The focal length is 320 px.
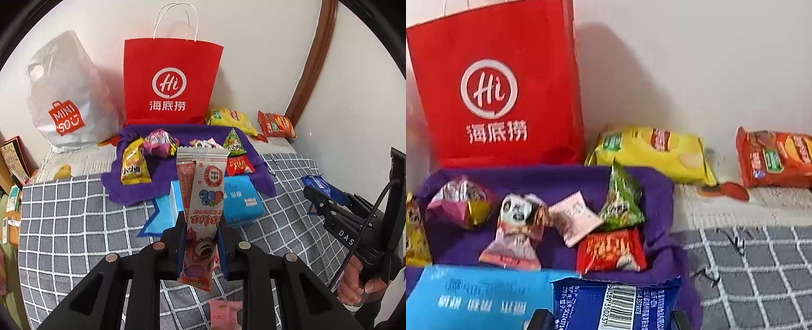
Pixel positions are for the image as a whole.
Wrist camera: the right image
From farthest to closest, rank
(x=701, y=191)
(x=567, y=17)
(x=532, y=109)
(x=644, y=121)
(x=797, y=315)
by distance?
(x=644, y=121)
(x=701, y=191)
(x=532, y=109)
(x=567, y=17)
(x=797, y=315)

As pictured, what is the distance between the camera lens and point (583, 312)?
0.10 m

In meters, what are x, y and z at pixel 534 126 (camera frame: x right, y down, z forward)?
(-0.099, -0.055, 0.427)

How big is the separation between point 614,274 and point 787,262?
0.21 metres

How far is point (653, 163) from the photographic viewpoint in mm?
456

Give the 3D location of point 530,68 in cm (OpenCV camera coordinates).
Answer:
(-9.7, -12.6, 38.7)

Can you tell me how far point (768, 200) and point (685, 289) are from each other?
249 mm

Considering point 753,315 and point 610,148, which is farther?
point 610,148

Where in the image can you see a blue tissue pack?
(469, 316)

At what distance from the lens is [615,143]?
47.6 cm

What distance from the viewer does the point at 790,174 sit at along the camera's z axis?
0.46 meters

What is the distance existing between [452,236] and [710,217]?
336 millimetres

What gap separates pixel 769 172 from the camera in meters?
0.46

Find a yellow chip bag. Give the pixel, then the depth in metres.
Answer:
[650,150], 0.472 metres

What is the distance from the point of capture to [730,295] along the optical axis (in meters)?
0.28

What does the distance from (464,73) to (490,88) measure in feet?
0.14

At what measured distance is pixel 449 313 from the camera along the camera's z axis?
8.15 inches

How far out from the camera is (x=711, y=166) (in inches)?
20.60

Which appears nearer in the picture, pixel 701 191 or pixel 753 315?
pixel 753 315
